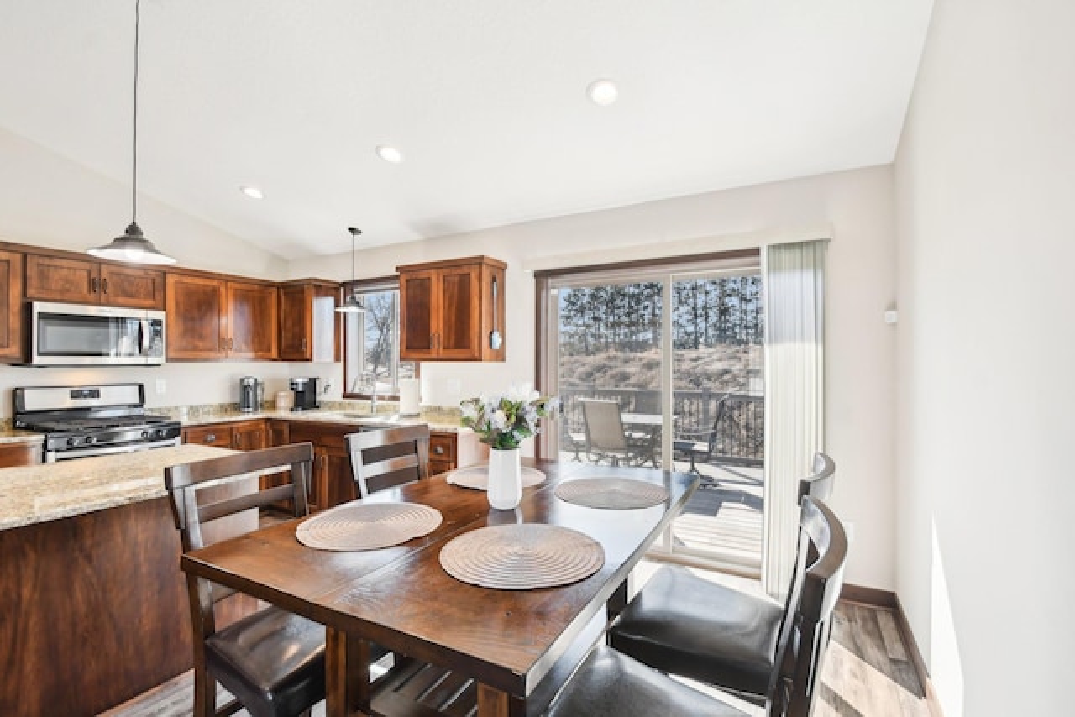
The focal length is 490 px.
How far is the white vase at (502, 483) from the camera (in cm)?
169.1
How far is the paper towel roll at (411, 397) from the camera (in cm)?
425.8
